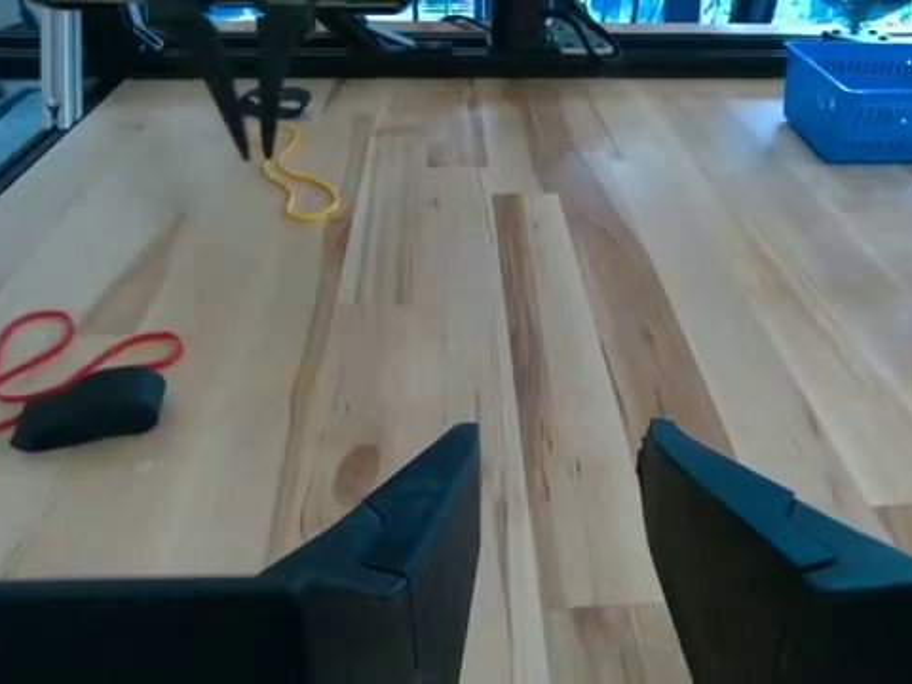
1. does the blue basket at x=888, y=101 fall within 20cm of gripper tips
no
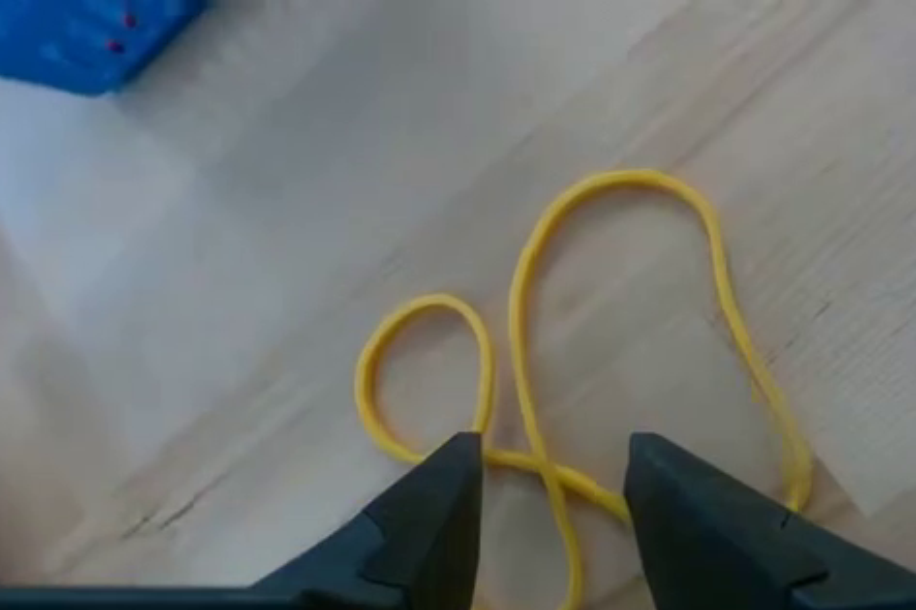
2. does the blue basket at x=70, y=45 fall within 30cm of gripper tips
yes
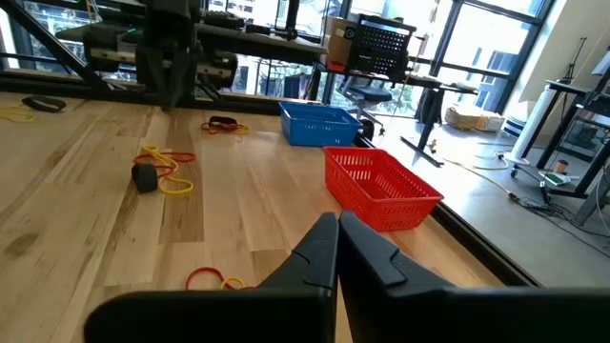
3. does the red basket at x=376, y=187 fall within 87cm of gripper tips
yes
